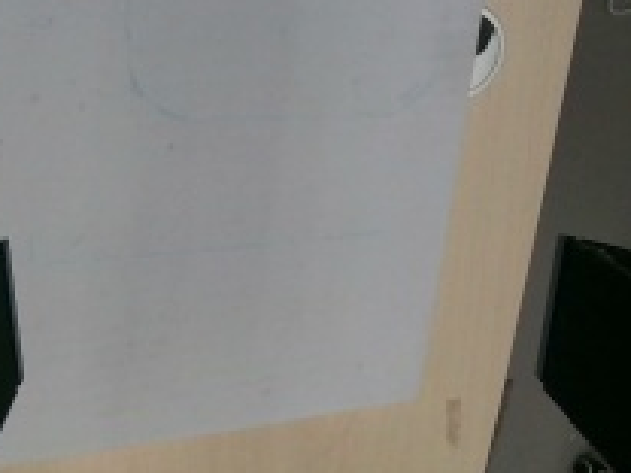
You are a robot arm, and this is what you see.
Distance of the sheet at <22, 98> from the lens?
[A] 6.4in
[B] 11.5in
B
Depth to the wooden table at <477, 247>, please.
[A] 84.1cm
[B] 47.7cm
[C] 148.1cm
B
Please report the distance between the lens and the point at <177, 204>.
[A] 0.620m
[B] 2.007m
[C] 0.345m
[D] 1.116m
C
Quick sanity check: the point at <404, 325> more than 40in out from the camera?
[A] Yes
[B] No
B
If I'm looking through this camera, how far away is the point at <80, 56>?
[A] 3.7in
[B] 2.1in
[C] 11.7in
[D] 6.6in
C
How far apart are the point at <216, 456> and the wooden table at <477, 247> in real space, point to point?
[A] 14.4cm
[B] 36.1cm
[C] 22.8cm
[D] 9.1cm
C
